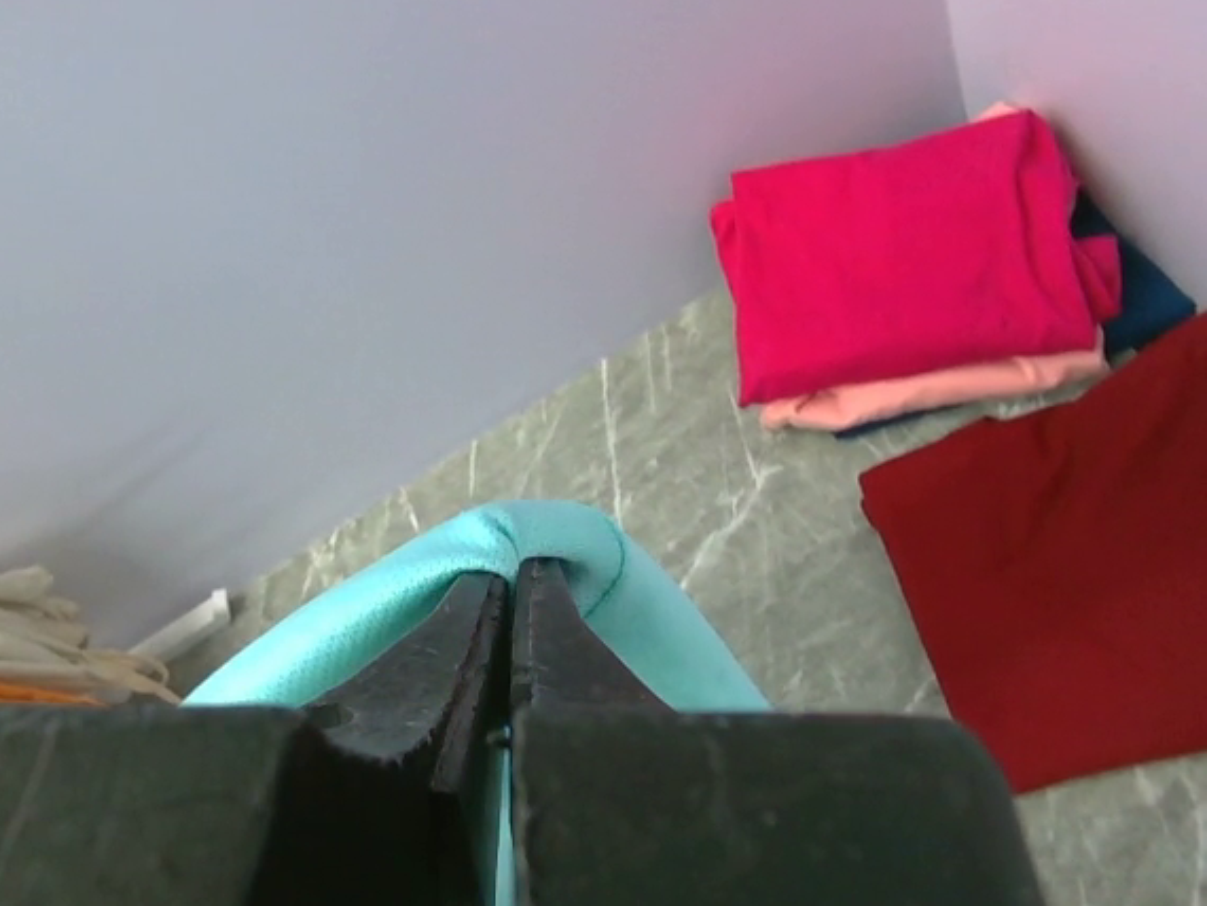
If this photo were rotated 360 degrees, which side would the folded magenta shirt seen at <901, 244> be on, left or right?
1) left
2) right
2)
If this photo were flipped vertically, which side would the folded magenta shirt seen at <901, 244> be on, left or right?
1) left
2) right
2)
